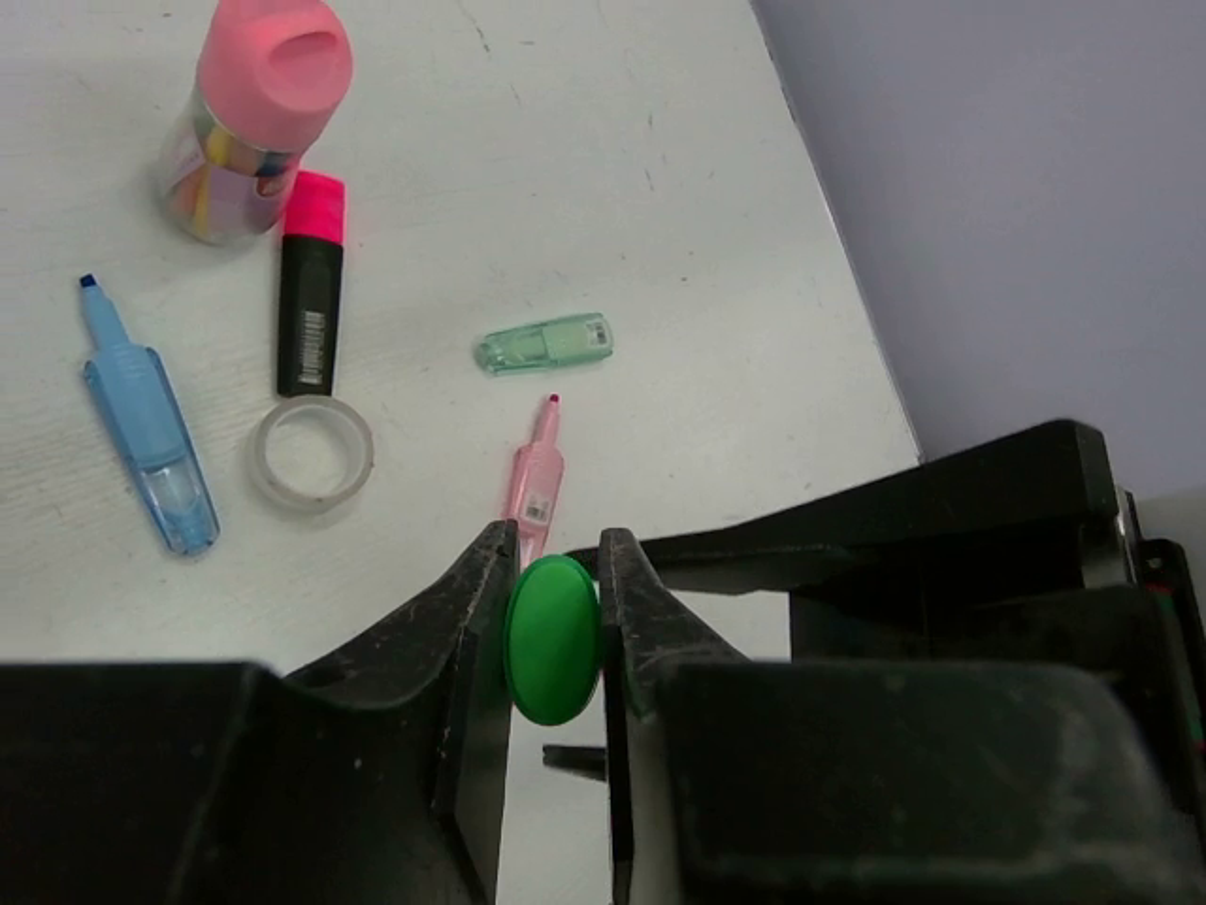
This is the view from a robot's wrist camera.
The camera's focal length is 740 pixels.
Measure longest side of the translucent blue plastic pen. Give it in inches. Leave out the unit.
4.6
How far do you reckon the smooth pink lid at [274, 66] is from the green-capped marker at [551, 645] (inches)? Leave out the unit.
7.9
